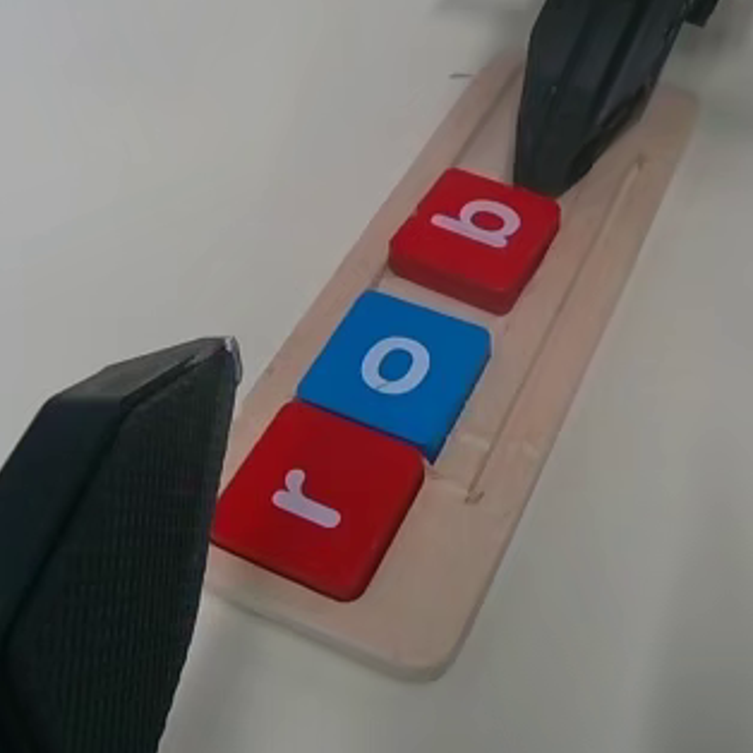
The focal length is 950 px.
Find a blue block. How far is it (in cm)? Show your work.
Location: (401, 363)
Edges: (332, 336), (467, 398)
Size in pixels = √((467 − 332)² + (398 − 336)²) = 149 px
Real size ≈ 3.1 cm
Depth = focal length × real size / size in pixels = 950 × 3.1 / 149 = 19.8 cm
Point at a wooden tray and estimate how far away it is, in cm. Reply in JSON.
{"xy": [406, 627], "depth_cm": 16.0}
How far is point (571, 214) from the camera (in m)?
0.224
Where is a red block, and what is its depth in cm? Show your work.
Location: (476, 236)
Edges: (413, 215), (541, 263)
Size in pixels = √((541 − 413)² + (263 − 215)²) = 137 px
Real size ≈ 3.2 cm
Depth = focal length × real size / size in pixels = 950 × 3.2 / 137 = 22.2 cm
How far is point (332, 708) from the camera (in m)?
0.155
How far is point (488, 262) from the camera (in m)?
0.206
